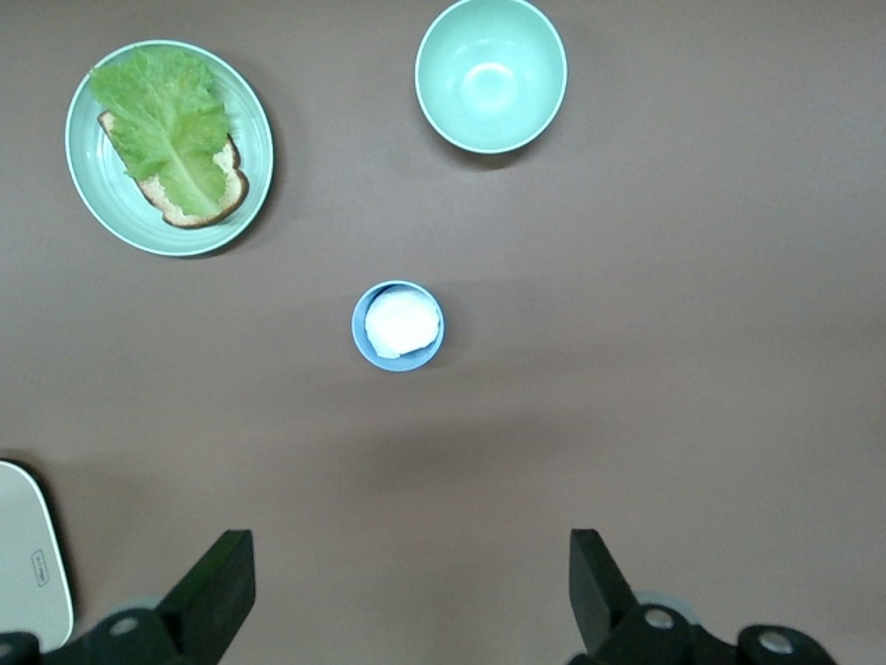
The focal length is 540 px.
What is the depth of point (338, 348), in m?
0.57
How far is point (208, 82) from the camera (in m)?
0.50
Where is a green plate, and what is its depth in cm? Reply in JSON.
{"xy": [112, 197], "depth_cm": 53.0}
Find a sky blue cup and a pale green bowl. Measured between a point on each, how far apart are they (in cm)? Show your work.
Sky blue cup: pixel (420, 356), depth ≈ 52.1 cm
Pale green bowl: pixel (490, 63), depth ≈ 51.0 cm
Gap in the image plane ≈ 28.9 cm
Depth gap = 52.1 − 51.0 = 1.1 cm
Total distance = √(gap in the image plane² + depth gap²) = √(28.9² + 1.1²) = 28.9 cm
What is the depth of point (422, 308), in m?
0.53
